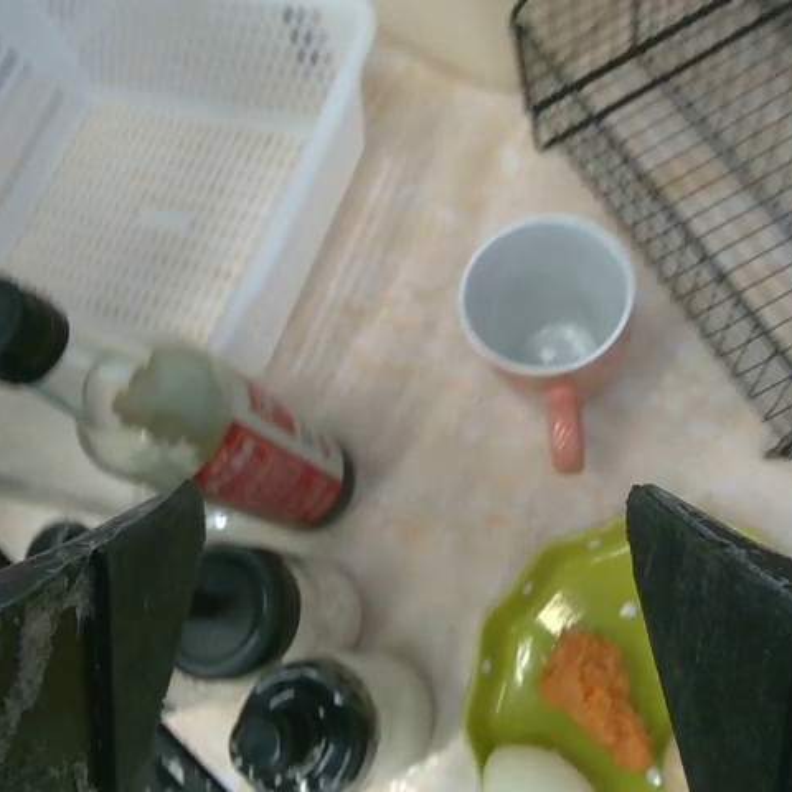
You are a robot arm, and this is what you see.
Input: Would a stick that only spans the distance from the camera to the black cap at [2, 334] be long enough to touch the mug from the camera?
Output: No.
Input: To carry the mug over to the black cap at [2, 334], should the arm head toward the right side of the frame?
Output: No.
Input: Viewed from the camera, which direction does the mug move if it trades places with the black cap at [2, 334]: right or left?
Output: Left.
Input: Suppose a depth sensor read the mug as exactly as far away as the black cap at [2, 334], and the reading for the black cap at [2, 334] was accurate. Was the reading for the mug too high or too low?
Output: Too low.
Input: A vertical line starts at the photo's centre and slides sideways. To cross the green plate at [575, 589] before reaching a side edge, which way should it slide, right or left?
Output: Right.
